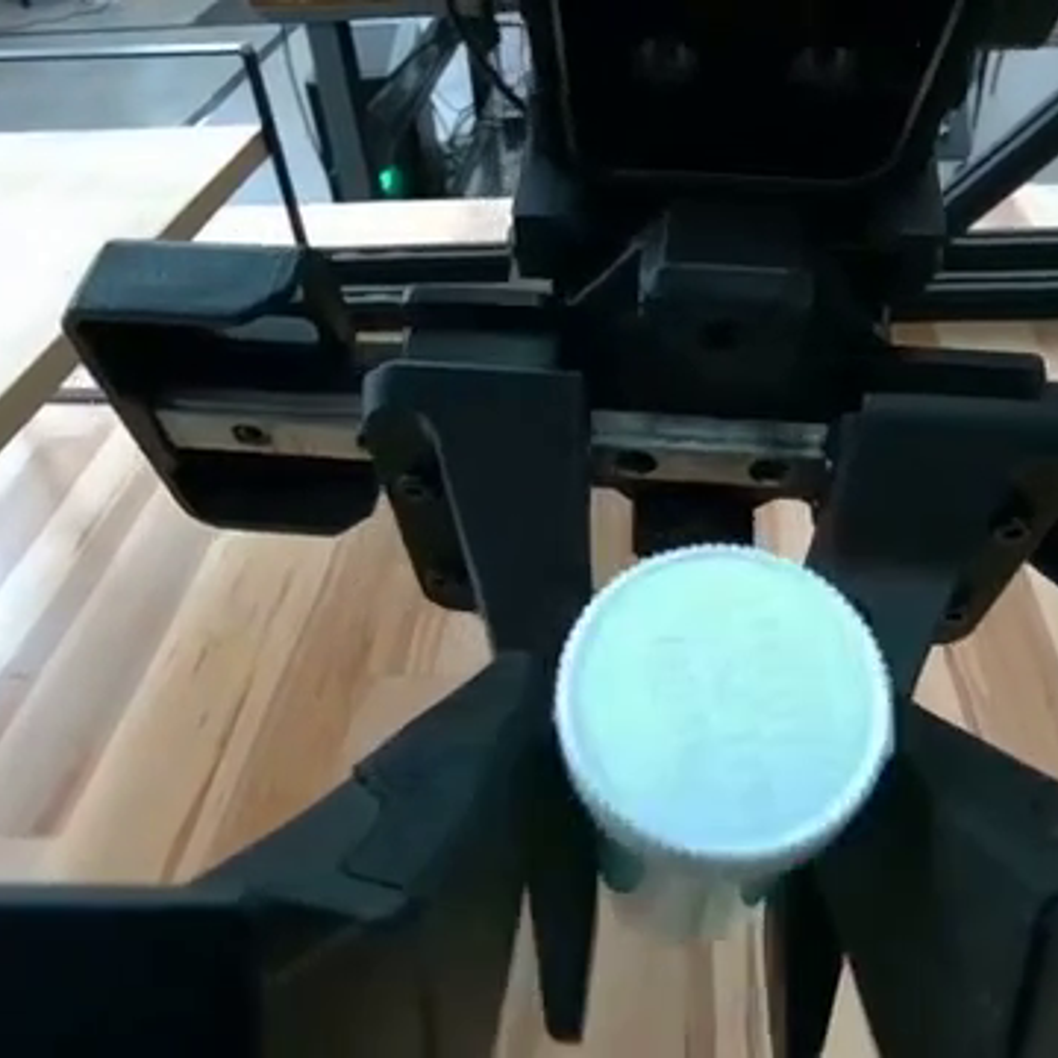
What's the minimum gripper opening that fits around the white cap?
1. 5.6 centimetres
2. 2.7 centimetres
2.
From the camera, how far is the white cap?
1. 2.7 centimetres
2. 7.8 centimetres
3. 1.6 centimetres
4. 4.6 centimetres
2.
